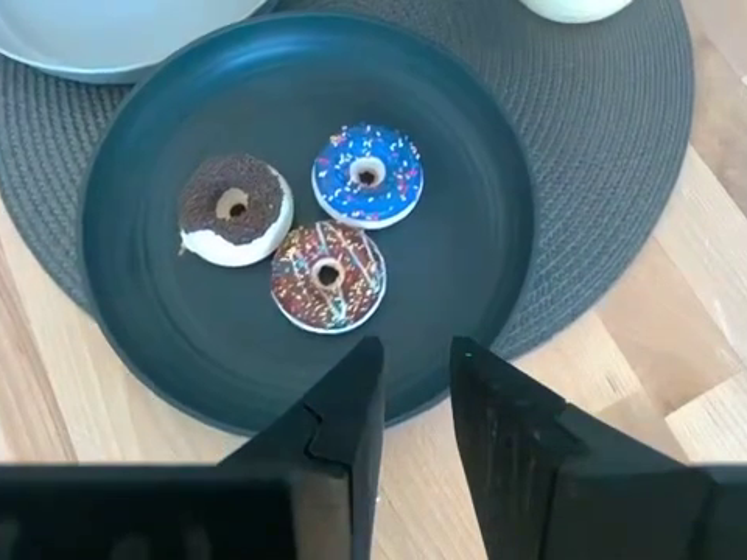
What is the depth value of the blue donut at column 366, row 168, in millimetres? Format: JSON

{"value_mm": 228}

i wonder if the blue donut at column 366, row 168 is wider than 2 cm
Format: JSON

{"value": true}

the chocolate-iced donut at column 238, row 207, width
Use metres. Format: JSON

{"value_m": 0.049}

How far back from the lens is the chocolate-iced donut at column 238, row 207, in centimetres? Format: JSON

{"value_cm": 22.1}

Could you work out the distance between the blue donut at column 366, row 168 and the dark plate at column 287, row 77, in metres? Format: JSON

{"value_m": 0.065}

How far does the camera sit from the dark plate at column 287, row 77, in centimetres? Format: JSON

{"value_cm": 24.6}

